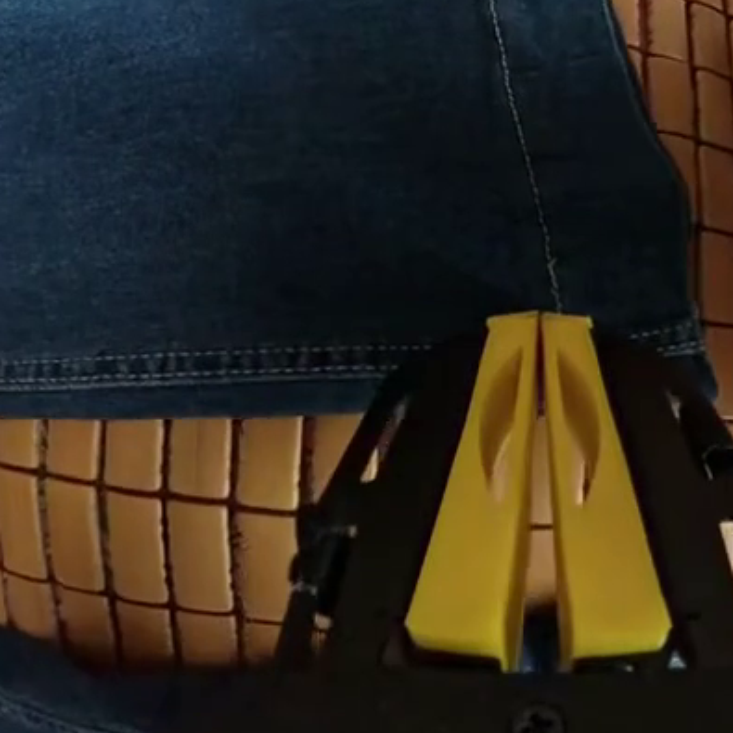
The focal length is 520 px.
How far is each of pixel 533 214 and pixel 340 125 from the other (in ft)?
0.257

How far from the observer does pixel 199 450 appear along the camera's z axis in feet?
0.604

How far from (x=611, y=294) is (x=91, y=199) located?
0.196 meters

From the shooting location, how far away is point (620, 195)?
0.579 ft

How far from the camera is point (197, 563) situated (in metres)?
0.183

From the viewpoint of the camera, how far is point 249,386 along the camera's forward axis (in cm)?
17.9

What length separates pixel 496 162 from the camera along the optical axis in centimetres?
17.9

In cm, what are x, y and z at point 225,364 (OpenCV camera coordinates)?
(-4.8, 0.0, 18.0)

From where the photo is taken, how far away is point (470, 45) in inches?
7.11

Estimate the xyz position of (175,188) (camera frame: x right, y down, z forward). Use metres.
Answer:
(-0.071, -0.060, 0.181)

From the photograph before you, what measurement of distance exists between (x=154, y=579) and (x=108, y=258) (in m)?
0.113

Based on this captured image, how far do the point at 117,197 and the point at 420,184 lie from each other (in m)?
0.111

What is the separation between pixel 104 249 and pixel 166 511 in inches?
3.64

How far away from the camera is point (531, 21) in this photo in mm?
181

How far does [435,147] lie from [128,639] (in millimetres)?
216

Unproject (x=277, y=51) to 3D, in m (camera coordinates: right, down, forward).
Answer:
(-0.041, -0.117, 0.181)

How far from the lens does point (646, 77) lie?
183mm

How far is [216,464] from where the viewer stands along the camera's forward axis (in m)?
0.183
